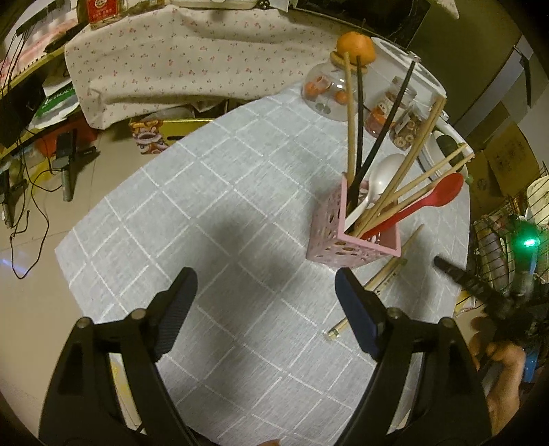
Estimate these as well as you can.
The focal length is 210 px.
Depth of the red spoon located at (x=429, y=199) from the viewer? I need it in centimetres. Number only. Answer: 16
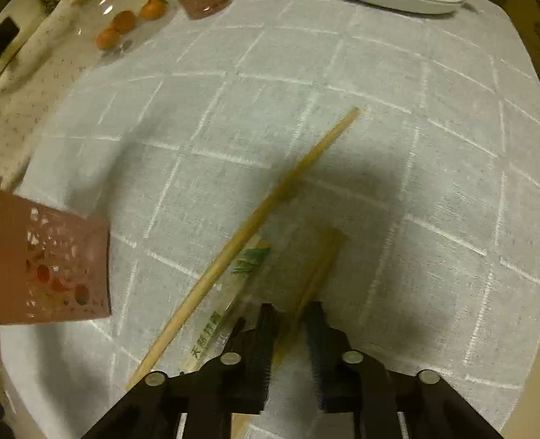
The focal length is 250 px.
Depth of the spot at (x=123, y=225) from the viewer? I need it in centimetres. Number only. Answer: 16
